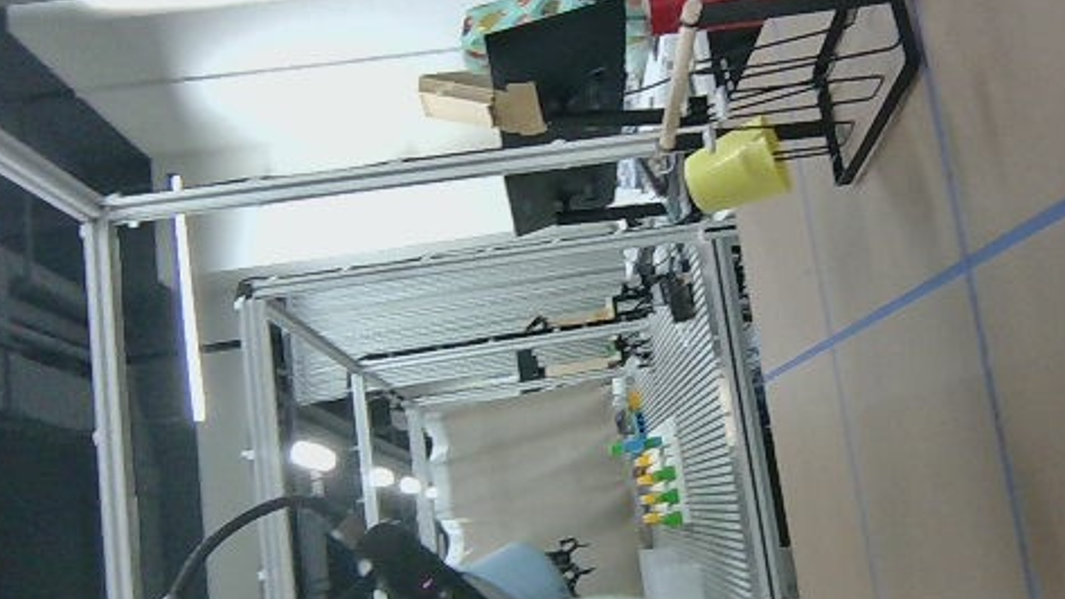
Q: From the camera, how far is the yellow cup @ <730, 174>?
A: about 94.7 cm
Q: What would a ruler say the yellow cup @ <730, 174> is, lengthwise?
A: about 8.5 cm
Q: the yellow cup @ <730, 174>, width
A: about 5.9 cm
